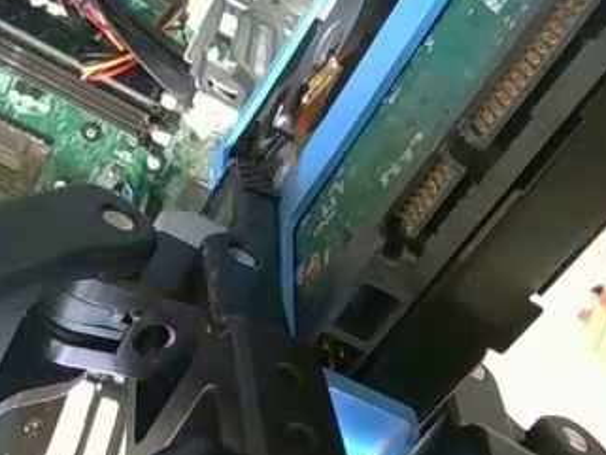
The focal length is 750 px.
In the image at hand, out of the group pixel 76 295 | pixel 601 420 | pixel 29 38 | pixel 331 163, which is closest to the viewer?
pixel 76 295

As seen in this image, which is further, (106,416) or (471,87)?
(106,416)

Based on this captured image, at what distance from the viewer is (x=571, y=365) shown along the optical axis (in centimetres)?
49.1

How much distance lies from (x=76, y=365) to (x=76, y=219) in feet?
0.066

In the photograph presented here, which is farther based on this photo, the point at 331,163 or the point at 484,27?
the point at 331,163

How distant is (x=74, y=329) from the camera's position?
0.100 m

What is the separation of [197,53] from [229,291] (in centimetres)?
18.7

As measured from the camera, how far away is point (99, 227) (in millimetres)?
102

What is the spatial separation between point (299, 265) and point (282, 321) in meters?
0.020

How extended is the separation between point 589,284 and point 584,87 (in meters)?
0.438

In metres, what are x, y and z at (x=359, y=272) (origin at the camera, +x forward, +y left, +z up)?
(0.110, -0.008, -0.007)

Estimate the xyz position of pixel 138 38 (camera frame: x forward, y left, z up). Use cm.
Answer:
(33.4, 7.3, 8.3)

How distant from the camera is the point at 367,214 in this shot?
114 mm

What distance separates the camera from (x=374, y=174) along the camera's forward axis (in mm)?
117

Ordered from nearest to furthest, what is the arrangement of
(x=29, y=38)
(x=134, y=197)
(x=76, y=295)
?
(x=76, y=295) < (x=29, y=38) < (x=134, y=197)

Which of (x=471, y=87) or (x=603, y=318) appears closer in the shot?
(x=471, y=87)

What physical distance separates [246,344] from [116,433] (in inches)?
16.67

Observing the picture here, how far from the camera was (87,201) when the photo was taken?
10.7 cm

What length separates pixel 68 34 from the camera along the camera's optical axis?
390mm

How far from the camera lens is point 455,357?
0.114 metres

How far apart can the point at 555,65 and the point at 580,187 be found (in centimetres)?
1.7

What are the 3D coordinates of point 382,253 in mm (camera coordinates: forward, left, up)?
(109, -11, -4)

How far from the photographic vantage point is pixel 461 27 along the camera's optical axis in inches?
4.37
